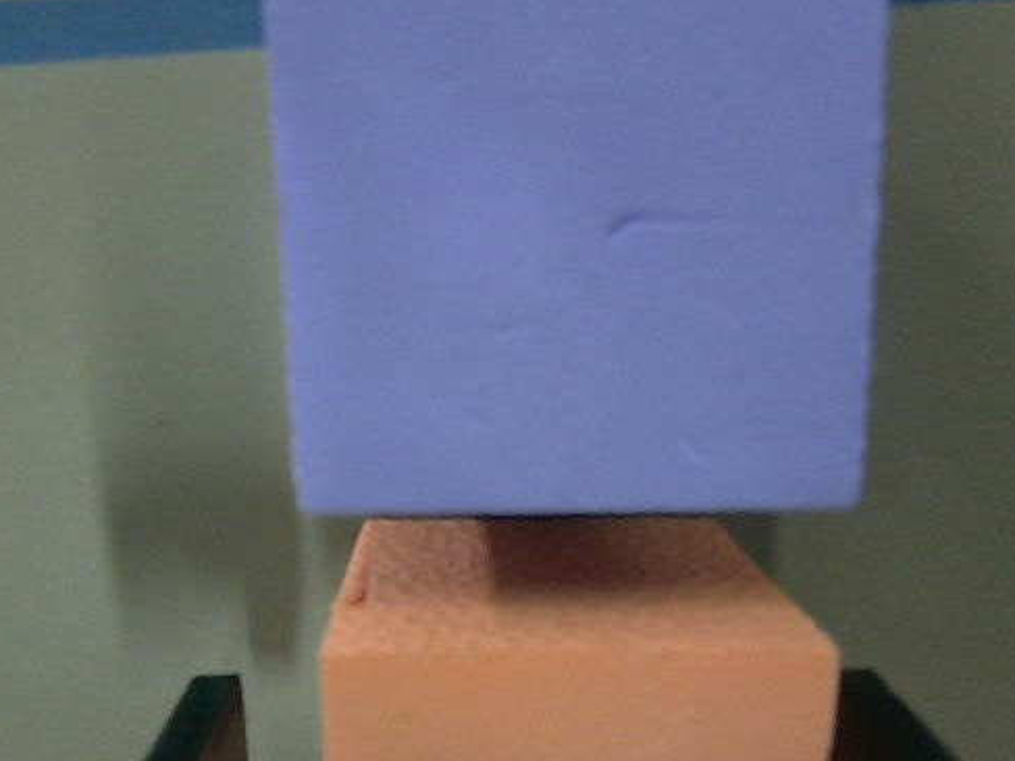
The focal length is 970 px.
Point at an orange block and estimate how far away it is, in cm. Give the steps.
Location: (570, 751)
Edges: (325, 740), (830, 740)
Size in the image = 830 - 325 = 505 px
Physical size ≈ 5.7 cm
Distance from the camera = focal length * physical size / size in the image = 970 * 5.7 / 505 = 10.9 cm
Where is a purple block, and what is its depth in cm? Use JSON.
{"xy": [581, 233], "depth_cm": 10.1}
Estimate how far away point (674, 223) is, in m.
0.101
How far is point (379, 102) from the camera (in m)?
0.099
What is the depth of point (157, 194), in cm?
15.9
